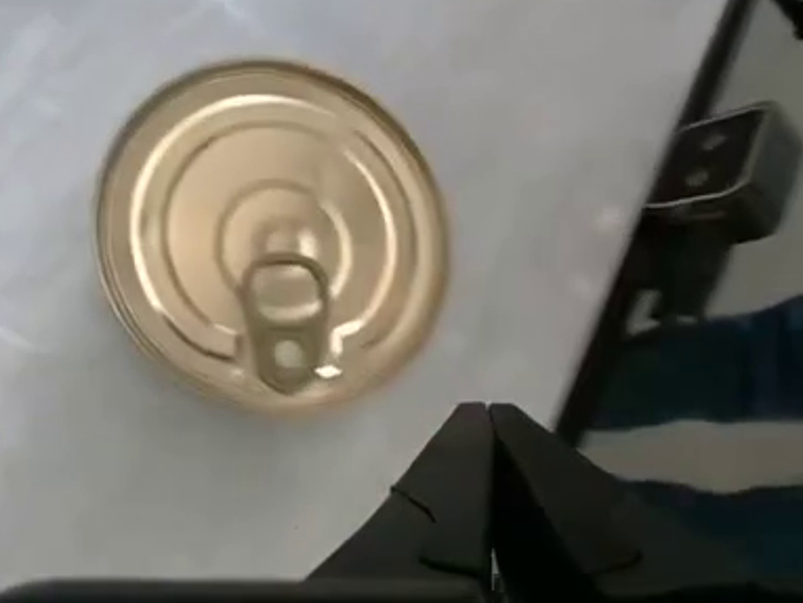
Q: Is the breadth of the gold can smaller than 10 centimeters?
A. Yes
B. No
A: A. Yes
Q: How far off is the gold can from whoever took this picture?
A. 2 centimeters
B. 3 centimeters
C. 16 centimeters
D. 7 centimeters
A: C. 16 centimeters
